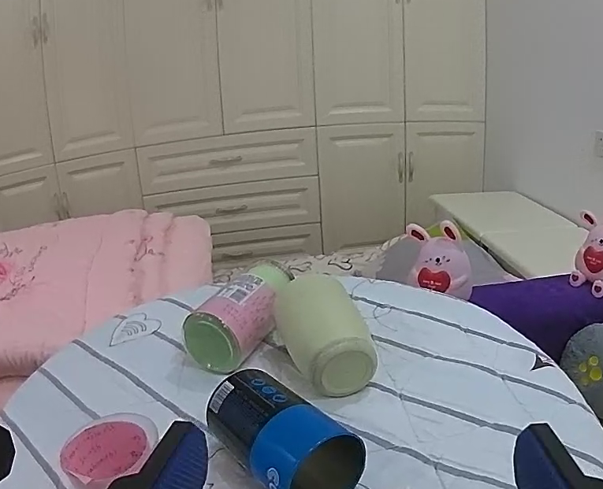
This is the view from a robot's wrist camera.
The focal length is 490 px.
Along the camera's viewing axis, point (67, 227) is 1.530 metres out.
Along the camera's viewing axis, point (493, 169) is 2.105 metres out.
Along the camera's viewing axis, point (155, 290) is 1.162 metres out.
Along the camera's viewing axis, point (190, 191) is 2.105 metres out.
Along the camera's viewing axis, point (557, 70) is 1.484 metres out.
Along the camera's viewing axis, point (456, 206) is 1.751 metres out.
